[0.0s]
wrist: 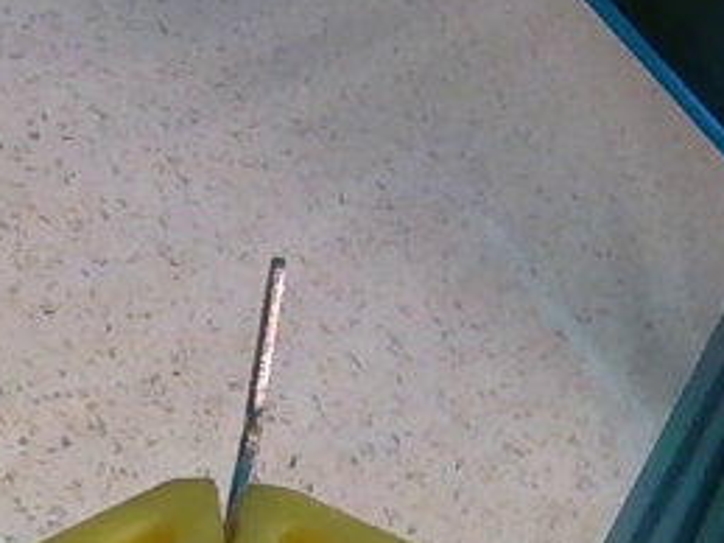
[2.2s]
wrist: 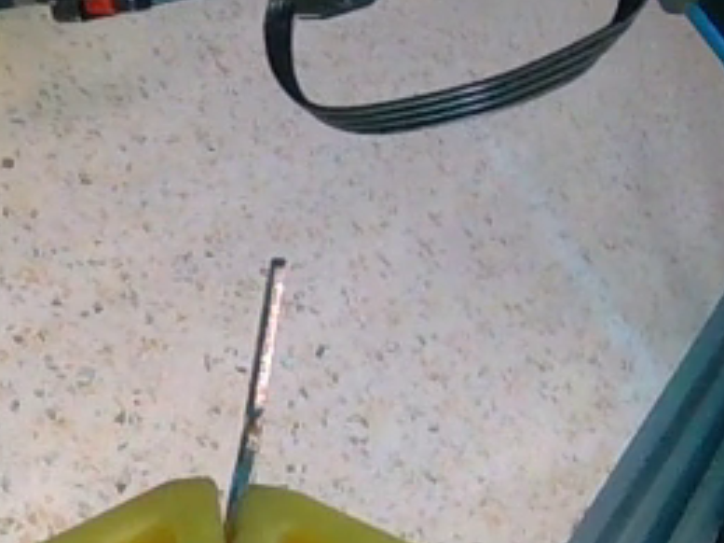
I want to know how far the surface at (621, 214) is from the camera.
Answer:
about 20.5 inches
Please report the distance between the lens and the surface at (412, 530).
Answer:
about 13.0 inches
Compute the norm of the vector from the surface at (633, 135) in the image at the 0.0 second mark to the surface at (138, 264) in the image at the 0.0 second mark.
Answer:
about 15.5 inches
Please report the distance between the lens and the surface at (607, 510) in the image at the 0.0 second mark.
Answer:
about 17.2 inches
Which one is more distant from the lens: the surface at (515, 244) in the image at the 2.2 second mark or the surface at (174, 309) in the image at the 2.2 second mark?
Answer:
the surface at (515, 244) in the image at the 2.2 second mark
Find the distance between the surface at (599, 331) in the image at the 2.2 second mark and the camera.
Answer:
about 18.0 inches
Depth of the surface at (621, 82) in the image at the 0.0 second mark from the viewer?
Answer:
about 27.2 inches
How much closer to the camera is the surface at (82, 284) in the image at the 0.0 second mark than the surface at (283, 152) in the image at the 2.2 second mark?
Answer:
2.0 inches
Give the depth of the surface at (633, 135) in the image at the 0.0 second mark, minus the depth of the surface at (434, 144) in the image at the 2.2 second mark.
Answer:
8.5 inches
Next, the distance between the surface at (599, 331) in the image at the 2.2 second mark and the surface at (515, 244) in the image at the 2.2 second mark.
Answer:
about 1.9 inches
